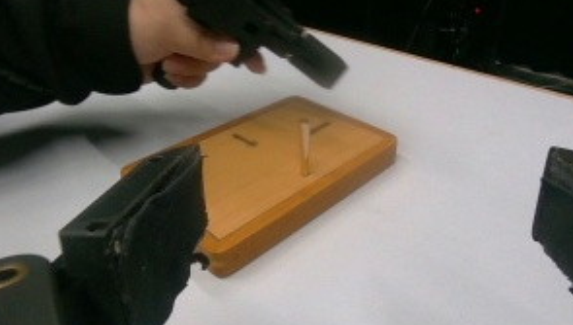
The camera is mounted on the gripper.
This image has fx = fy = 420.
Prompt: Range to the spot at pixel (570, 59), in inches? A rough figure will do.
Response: about 59 in

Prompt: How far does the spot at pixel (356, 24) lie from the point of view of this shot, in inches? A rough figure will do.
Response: about 63 in

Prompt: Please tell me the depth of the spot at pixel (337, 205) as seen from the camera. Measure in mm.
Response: about 292 mm

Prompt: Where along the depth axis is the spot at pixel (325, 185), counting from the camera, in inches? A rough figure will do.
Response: about 11 in

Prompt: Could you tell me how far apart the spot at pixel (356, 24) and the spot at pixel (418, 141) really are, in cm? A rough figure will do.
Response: about 136 cm

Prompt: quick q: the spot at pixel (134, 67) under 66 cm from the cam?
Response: yes

